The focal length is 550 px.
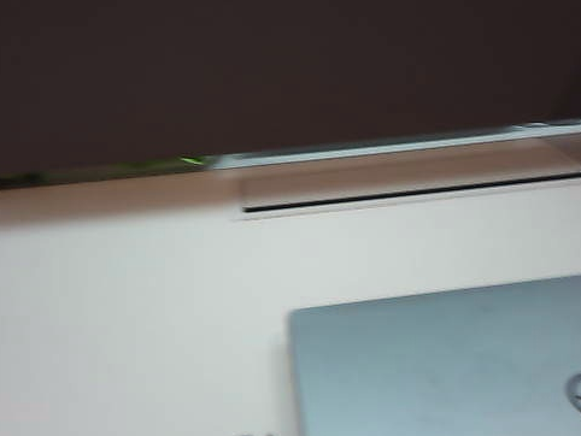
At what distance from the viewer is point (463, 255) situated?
45.8cm

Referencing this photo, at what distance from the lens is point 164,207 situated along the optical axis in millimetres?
599

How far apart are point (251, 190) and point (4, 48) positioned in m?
0.299

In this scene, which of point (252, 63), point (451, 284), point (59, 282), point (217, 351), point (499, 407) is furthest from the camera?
point (252, 63)

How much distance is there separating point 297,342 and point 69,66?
17.44 inches

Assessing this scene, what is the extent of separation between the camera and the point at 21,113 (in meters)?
0.639

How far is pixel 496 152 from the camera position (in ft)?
2.207

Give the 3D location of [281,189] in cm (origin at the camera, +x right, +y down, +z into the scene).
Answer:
(-1.0, -3.2, 61.9)

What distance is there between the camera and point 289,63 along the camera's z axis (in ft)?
2.078

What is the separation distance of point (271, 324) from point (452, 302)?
0.421ft

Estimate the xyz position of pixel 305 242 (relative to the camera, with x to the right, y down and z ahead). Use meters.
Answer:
(0.014, 0.023, 0.504)

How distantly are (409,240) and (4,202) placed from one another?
0.467m

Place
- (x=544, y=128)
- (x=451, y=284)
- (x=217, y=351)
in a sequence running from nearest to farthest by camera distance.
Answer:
(x=217, y=351) → (x=451, y=284) → (x=544, y=128)

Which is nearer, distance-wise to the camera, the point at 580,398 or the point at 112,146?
the point at 580,398

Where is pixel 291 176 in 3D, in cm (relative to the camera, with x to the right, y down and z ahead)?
(0.1, -5.0, 65.6)

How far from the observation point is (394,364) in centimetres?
31.5

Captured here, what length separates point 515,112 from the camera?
0.684 m

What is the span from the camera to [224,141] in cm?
67.4

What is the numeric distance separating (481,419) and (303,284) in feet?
0.633

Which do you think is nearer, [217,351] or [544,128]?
[217,351]

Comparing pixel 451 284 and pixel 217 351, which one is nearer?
pixel 217 351

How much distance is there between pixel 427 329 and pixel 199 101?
1.363 ft

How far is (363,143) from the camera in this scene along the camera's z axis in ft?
2.360
